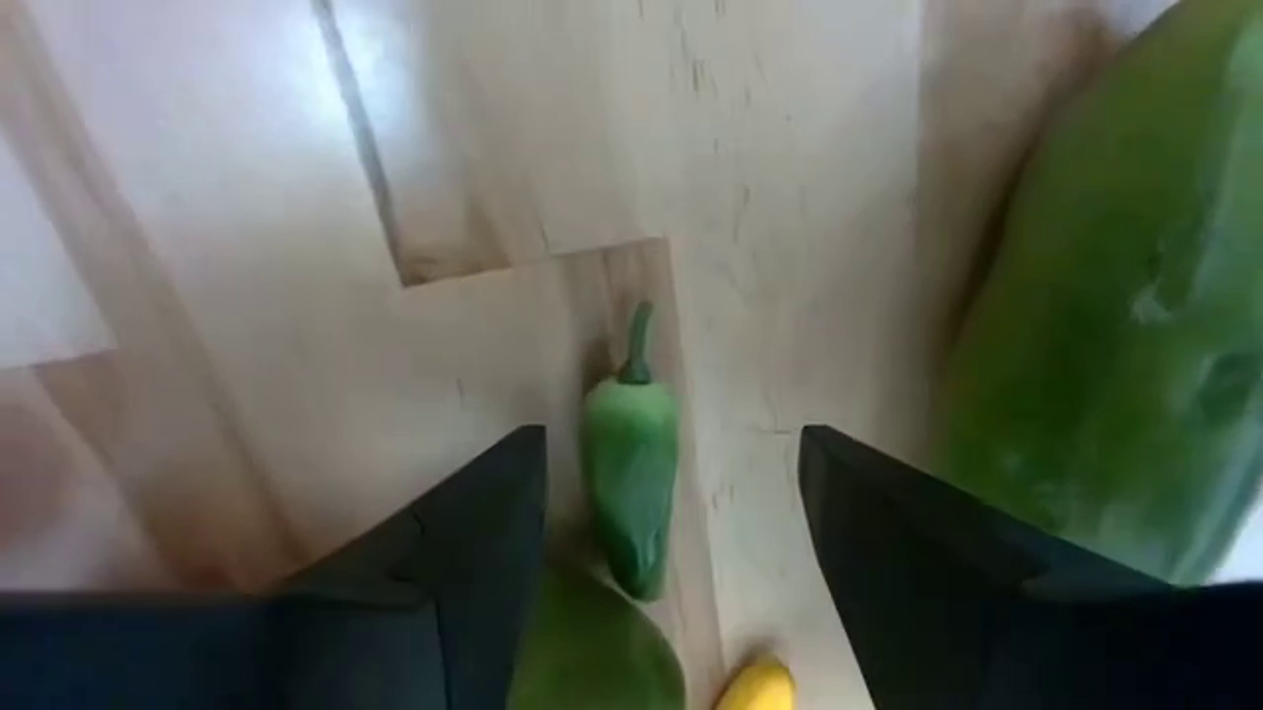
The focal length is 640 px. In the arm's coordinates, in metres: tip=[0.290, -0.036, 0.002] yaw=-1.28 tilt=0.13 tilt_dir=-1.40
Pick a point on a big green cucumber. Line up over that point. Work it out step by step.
Big green cucumber: pixel (1125, 296)
Going straight down, the gripper lands at: (684, 448)
Error right in the picture ≈ 0.059 m
Error up in the picture ≈ 0.031 m
Picture right, in the arm's axes = (cos(yaw), sin(yaw)) = (cos(-1.28), sin(-1.28)) = (0.287, -0.958)
Picture up, in the arm's axes = (-sin(yaw), cos(yaw)) = (0.958, 0.287)
Move = error right * picture right + error up * picture up = 0.059 * (0.287, -0.958) + 0.031 * (0.958, 0.287) = (0.047, -0.048) m
Goal = tip + move = (0.290, -0.036) + (0.047, -0.048) = (0.337, -0.084) m
Distance to move = sqrt(0.047^2 + (-0.048)^2) = 0.067 m
Already lined up (within 0.02 m)? 0.067 >= 0.02, so no
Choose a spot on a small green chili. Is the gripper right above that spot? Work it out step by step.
Small green chili: pixel (632, 464)
Going straight down, the gripper lands at: (684, 448)
Error right in the picture ≈ -0.009 m
Error up in the picture ≈ 0.000 m
Picture right, in the arm's axes = (cos(yaw), sin(yaw)) = (cos(-1.28), sin(-1.28)) = (0.287, -0.958)
Picture up, in the arm's axes = (-sin(yaw), cos(yaw)) = (0.958, 0.287)
Move = error right * picture right + error up * picture up = -0.009 * (0.287, -0.958) + 0.000 * (0.958, 0.287) = (-0.003, 0.009) m
Goal = tip + move = (0.290, -0.036) + (-0.003, 0.009) = (0.287, -0.027) m
Distance to move = sqrt((-0.003)^2 + 0.009^2) = 0.009 m
Lined up (within 0.02 m)? 0.009 < 0.02, so yes
